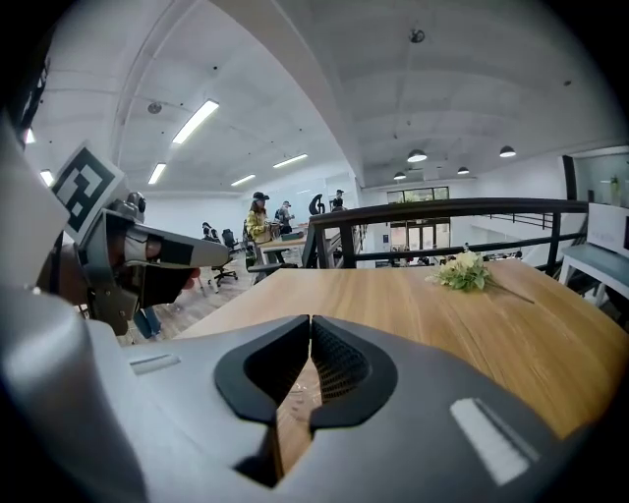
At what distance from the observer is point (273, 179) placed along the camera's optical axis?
578.6cm

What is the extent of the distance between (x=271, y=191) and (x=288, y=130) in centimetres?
277.7

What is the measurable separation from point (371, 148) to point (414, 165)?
194.9 cm

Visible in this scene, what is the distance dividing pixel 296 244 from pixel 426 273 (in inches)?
54.29

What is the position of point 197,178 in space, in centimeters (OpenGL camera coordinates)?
(-471.5, 276.1, -468.6)

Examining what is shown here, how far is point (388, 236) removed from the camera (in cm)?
657.9

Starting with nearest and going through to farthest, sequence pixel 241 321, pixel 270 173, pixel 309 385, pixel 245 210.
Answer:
1. pixel 309 385
2. pixel 241 321
3. pixel 270 173
4. pixel 245 210

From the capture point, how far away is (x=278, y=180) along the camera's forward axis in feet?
18.851

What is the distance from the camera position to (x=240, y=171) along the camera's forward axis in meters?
5.569

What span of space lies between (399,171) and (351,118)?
3445mm

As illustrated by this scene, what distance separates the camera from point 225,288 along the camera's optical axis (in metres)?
2.951

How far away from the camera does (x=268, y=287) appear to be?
24.14 inches

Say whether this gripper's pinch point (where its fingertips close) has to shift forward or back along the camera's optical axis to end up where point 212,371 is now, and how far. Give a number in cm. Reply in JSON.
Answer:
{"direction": "back", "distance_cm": 6.6}

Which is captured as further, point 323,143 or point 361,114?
point 323,143

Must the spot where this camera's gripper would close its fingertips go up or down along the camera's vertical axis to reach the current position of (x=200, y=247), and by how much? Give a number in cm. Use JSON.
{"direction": "up", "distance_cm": 5.3}

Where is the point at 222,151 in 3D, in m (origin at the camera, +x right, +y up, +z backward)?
(-2.996, 3.096, -3.855)

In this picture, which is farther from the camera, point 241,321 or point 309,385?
point 241,321

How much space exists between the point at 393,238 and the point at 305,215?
4.626m

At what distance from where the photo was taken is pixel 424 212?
572 millimetres

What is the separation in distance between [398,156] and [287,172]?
466.6 cm

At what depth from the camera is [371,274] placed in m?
0.577

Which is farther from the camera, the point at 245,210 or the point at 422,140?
the point at 245,210

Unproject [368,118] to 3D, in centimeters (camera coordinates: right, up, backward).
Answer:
(138.4, 339.9, -305.7)

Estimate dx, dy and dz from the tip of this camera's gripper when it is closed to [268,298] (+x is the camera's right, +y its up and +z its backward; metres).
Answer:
(-0.166, -0.136, -0.416)

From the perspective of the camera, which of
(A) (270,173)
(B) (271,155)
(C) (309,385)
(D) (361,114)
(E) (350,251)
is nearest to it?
(C) (309,385)

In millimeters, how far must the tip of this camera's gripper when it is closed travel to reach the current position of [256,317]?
383

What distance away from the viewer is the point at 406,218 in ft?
2.043
